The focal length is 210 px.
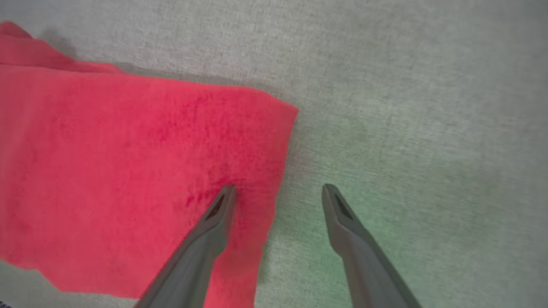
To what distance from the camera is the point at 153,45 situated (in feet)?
0.459

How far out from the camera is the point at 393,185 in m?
0.117

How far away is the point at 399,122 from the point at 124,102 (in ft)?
0.505

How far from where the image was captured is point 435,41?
119 millimetres

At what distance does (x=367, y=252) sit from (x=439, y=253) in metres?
0.078

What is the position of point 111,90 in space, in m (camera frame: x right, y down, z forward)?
(-0.090, -0.035, 0.115)

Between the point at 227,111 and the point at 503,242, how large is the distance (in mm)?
165

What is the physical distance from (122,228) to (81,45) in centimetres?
14.0

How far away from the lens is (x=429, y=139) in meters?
0.115

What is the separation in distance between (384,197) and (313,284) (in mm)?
66

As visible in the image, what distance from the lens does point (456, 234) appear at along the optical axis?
0.112 metres

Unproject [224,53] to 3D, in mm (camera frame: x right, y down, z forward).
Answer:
(-31, -64, 133)

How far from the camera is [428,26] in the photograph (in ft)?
0.396

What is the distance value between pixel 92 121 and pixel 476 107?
0.214 meters

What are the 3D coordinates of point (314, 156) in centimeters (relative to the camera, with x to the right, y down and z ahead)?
(2.4, 0.2, 12.3)

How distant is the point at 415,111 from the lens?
117mm

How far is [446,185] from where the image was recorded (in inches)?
4.46

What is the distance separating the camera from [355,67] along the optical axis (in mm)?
123
